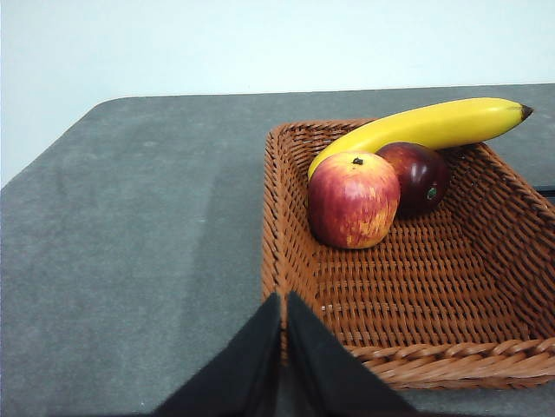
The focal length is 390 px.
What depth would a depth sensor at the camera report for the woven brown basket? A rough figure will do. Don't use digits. twenty-seven centimetres
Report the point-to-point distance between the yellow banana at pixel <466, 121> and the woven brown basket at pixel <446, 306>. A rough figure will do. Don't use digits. sixteen centimetres
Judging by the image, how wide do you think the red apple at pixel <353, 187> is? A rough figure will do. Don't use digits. seven centimetres
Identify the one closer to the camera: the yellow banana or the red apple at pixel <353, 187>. the red apple
